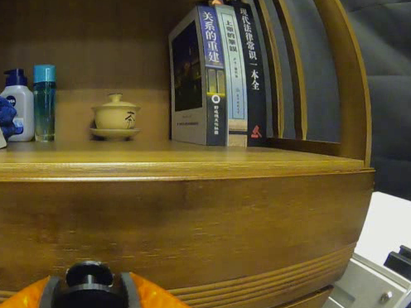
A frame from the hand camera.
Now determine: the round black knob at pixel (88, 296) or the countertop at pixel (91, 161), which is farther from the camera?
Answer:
countertop
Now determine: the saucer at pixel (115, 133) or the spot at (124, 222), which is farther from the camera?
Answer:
saucer at pixel (115, 133)
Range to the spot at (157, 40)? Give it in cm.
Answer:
52.4
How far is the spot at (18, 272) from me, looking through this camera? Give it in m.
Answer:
0.128
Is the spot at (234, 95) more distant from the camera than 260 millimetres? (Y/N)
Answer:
Y
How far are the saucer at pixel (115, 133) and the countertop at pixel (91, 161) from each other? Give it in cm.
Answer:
26.5
